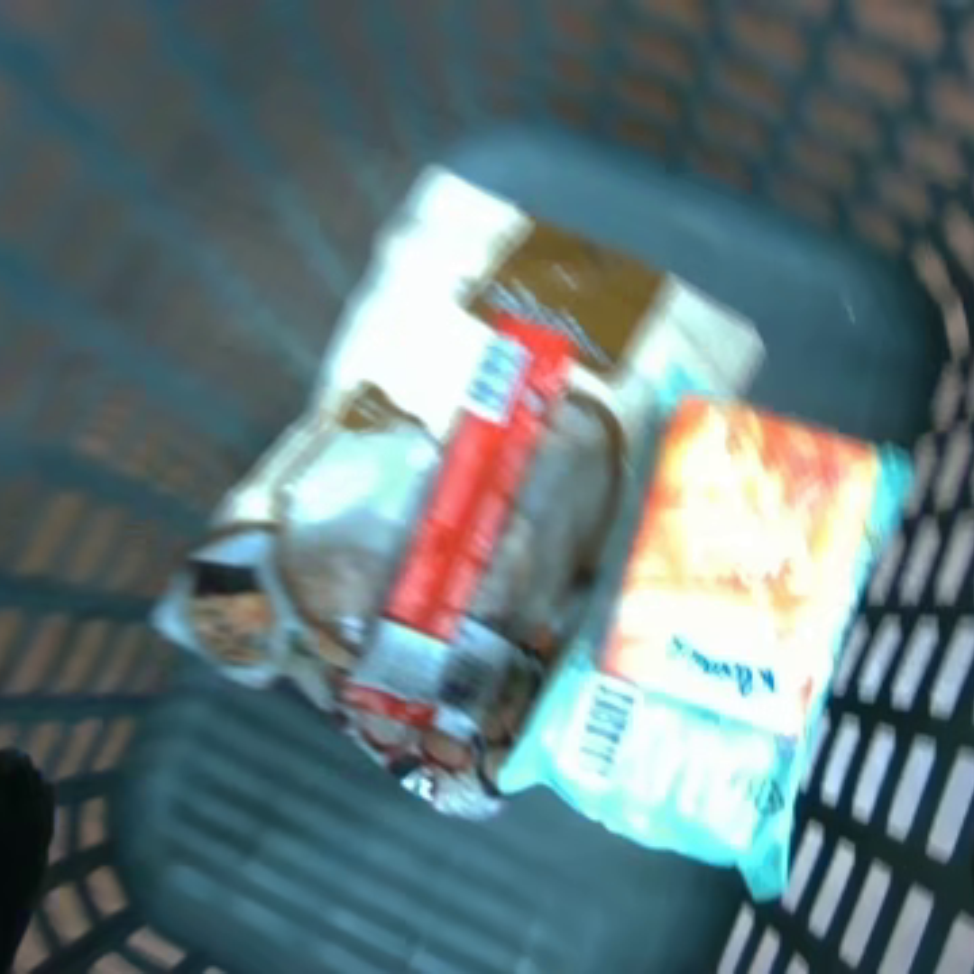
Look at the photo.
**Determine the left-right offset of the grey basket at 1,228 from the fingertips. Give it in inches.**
Left by 4 inches.

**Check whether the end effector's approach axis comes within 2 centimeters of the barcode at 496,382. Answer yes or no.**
No.

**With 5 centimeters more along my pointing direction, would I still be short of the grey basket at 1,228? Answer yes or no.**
Yes.

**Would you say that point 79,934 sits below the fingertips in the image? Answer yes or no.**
Yes.

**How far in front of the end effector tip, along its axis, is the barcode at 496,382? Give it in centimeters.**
About 25 centimeters.

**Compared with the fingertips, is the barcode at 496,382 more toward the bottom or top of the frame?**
Top.

